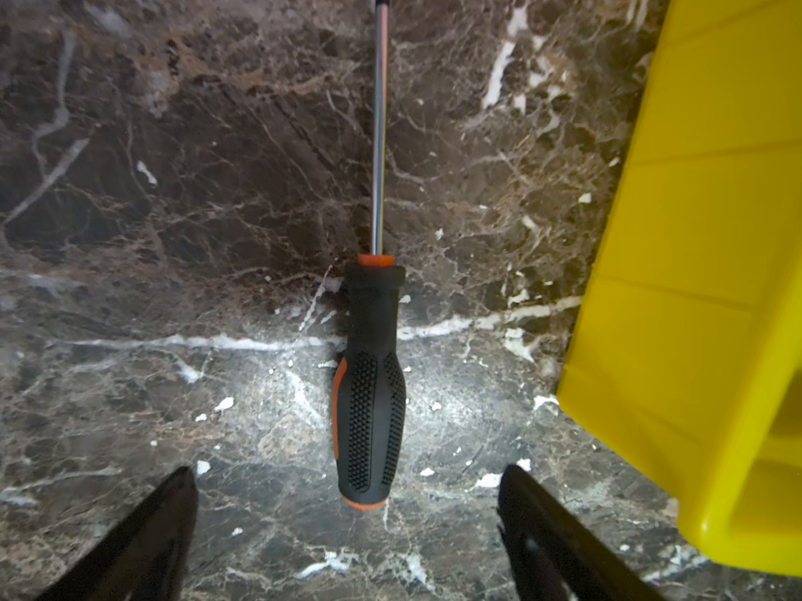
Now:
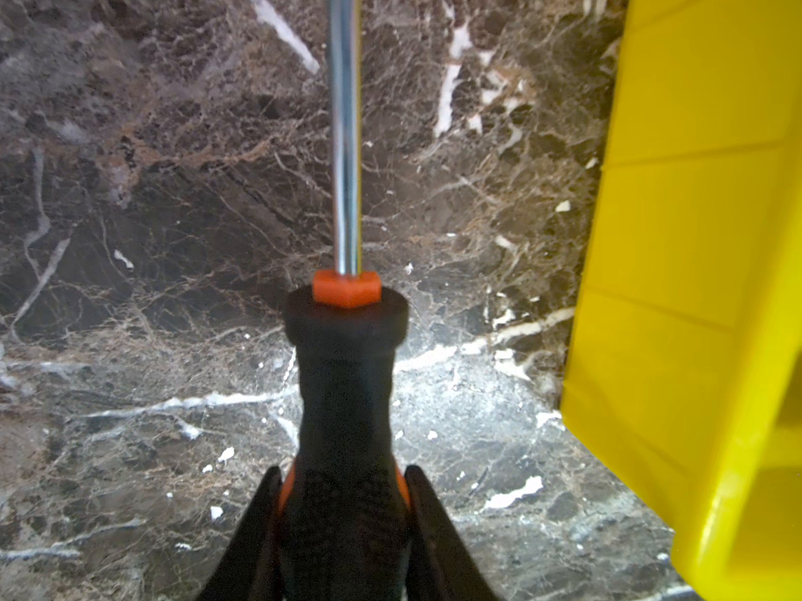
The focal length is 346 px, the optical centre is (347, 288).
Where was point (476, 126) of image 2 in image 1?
[520, 106]
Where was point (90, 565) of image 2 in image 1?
[46, 517]
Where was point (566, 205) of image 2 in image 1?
[587, 197]
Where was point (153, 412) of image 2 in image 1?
[151, 348]
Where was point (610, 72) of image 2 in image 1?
[640, 81]
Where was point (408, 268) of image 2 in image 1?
[439, 233]
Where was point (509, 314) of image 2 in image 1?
[523, 294]
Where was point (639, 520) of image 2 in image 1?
[610, 510]
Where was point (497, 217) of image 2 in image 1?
[526, 197]
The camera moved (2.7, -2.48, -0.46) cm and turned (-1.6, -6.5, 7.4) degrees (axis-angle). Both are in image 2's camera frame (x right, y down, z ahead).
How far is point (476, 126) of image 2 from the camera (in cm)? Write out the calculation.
Match in image 1: (520, 106)
Lens distortion: small, but non-square pixels can throw off triangulation
Depth ≈ 14.0 cm
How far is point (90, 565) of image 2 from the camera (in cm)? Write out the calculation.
Match in image 1: (46, 517)
Lens distortion: small, but non-square pixels can throw off triangulation
Depth ≈ 17.4 cm
